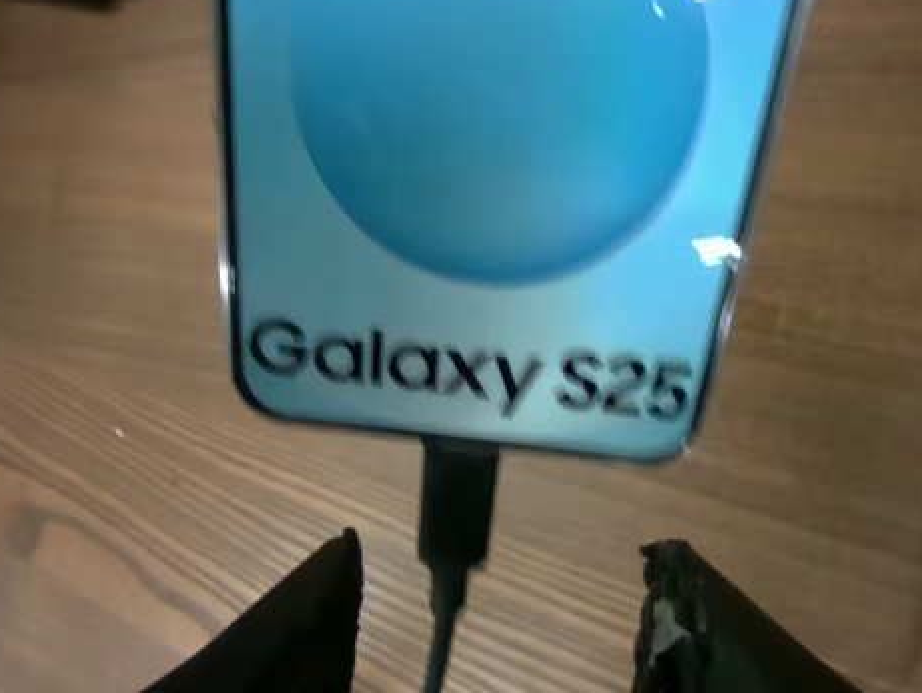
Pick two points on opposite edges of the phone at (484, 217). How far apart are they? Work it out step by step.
Real size ≈ 6.9 cm
Opposite edges: (226, 217), (749, 217)
Apparent size = 749 − 226 = 523 px
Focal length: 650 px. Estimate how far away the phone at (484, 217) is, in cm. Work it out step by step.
Distance = focal length × real size ÷ apparent size = 650 × 6.9 ÷ 523 = 8.6 cm
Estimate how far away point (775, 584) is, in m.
0.27
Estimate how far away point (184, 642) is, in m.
0.41
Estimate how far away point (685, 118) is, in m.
0.08
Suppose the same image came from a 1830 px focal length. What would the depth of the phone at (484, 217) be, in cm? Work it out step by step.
Distance = focal length × real size ÷ apparent size = 1830 × 6.9 ÷ 523 = 24.1 cm
